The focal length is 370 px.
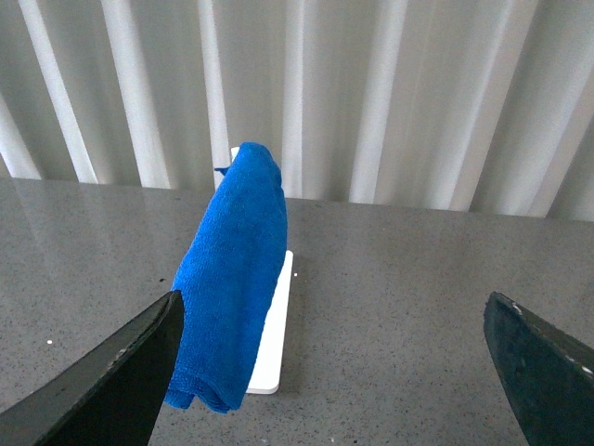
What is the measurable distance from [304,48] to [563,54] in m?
0.406

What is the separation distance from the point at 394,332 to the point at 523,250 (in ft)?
1.073

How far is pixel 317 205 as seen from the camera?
73.5 centimetres

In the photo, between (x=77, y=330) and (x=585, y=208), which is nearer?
(x=77, y=330)

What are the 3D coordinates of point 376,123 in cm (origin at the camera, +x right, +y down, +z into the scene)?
(14.0, -18.5, 64.9)

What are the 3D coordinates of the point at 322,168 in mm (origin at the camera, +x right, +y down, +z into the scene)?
(50, -117, 726)

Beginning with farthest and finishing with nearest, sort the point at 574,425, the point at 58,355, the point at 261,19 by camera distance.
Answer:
1. the point at 261,19
2. the point at 58,355
3. the point at 574,425

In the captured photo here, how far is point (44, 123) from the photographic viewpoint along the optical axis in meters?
0.754

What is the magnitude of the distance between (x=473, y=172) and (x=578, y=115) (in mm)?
179

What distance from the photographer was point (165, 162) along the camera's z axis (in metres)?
0.731

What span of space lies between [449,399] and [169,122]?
638mm

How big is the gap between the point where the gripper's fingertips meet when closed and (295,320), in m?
0.378

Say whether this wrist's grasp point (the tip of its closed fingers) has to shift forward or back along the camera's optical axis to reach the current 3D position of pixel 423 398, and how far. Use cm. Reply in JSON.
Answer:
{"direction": "forward", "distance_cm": 28.0}

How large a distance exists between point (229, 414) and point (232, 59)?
527mm

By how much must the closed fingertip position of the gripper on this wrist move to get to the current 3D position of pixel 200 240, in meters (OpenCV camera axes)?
(-0.081, -0.013, 0.174)

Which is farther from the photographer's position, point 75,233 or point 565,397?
point 75,233

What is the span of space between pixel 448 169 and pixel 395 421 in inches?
19.42

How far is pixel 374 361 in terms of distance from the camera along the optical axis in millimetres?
418

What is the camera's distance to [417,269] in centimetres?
56.8

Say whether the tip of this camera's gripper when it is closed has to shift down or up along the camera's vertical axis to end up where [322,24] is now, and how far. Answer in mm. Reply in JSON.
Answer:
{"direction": "up", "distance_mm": 338}

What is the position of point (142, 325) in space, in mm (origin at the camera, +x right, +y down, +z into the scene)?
(-34, 22, 82)

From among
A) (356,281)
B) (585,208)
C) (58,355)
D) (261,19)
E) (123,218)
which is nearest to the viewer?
(58,355)

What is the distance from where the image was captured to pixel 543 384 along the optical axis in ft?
0.259

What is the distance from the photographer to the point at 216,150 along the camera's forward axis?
0.707 m

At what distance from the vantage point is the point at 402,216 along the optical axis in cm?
71.2

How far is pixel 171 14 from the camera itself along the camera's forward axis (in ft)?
1.998

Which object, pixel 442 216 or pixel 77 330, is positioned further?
pixel 442 216
